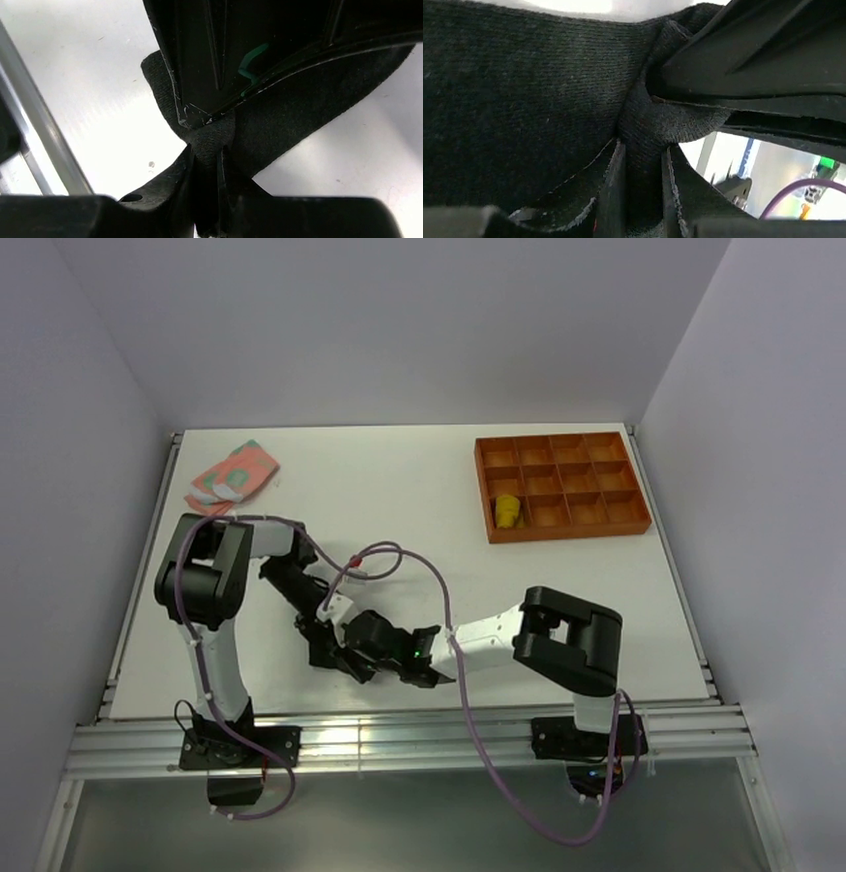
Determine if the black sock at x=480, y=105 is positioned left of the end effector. yes
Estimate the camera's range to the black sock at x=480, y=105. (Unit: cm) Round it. 9 centimeters
